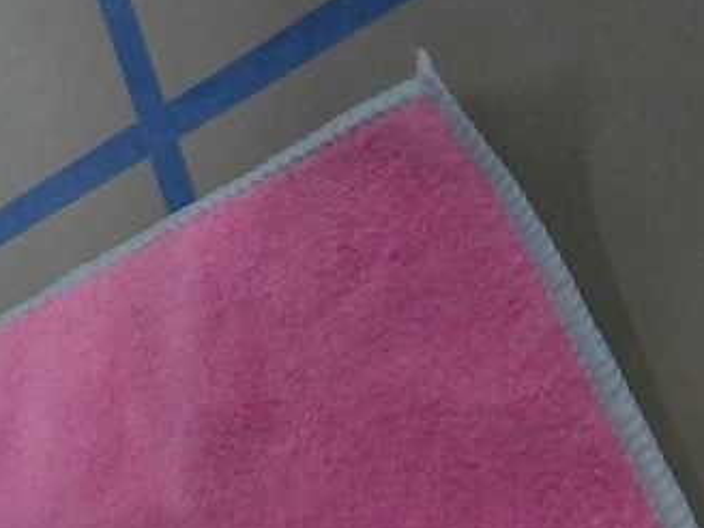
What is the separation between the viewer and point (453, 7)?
0.21 m

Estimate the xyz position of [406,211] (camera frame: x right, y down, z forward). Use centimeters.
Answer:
(1.2, -1.2, 21.9)

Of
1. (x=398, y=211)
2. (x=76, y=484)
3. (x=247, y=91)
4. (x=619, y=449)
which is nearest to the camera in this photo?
(x=619, y=449)

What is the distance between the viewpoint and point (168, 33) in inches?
9.94

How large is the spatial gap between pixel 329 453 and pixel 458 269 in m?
0.05

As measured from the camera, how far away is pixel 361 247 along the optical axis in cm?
22.4

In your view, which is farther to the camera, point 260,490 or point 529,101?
point 260,490

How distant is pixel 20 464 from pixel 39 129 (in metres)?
0.10

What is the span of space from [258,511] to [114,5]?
0.14 metres

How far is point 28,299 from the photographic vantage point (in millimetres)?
281

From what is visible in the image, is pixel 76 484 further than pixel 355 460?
Yes

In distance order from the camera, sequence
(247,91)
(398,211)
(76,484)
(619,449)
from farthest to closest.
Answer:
(76,484) → (247,91) → (398,211) → (619,449)

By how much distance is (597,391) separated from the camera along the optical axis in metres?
0.20

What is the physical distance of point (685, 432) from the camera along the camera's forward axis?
19.5 centimetres

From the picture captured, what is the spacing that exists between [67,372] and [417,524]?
10.9 centimetres

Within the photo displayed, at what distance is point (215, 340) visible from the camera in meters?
0.24

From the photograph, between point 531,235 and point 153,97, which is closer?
point 531,235

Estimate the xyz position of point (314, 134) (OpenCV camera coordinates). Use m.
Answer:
(-0.009, -0.030, 0.229)

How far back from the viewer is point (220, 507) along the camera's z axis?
0.803 feet

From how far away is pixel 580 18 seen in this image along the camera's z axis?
0.20 m

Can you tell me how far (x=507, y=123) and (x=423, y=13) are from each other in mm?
31

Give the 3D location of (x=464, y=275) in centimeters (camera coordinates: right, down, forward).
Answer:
(2.4, 0.3, 21.3)

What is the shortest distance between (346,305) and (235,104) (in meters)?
0.06
